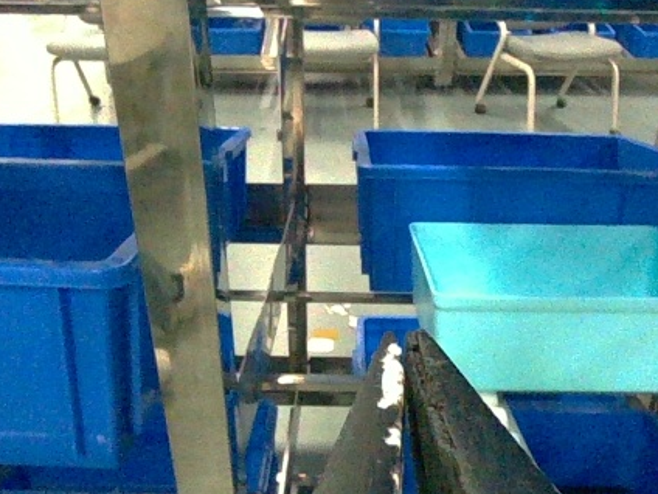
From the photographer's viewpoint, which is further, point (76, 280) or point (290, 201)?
point (290, 201)

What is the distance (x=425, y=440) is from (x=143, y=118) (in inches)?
9.50

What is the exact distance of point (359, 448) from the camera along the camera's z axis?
74 millimetres

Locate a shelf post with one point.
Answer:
(169, 218)

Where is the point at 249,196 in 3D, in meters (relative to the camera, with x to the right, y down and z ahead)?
(-0.144, -0.092, 1.140)

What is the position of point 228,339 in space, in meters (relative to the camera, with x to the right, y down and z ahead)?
(-0.060, 0.055, 0.382)

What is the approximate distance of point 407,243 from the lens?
2.703ft

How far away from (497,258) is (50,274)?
1.781 feet

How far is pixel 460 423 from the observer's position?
78 mm

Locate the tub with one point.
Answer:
(581, 311)

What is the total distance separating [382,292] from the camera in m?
0.842

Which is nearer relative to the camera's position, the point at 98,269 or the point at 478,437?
the point at 478,437

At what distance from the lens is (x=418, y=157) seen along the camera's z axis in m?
1.107

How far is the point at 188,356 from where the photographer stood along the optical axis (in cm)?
35.8

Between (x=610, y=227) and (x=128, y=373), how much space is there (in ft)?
1.962

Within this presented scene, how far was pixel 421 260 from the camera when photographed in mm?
660

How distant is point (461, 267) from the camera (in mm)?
802

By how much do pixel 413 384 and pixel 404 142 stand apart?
1.042m
